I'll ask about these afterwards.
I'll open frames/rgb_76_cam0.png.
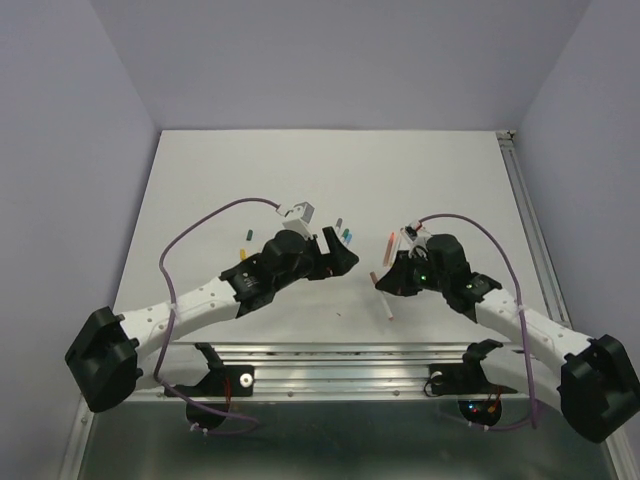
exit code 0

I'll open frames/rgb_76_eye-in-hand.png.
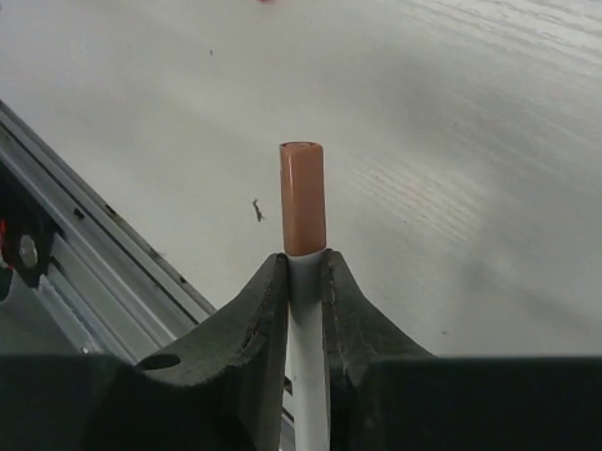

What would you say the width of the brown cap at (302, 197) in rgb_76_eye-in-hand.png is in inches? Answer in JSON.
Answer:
{"result_in": 0.5}
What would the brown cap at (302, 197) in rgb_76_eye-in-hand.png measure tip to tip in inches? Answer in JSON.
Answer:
{"result_in": 1.2}
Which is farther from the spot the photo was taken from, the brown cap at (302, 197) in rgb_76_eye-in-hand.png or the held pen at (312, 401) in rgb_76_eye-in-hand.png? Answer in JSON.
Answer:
{"result": "brown cap"}
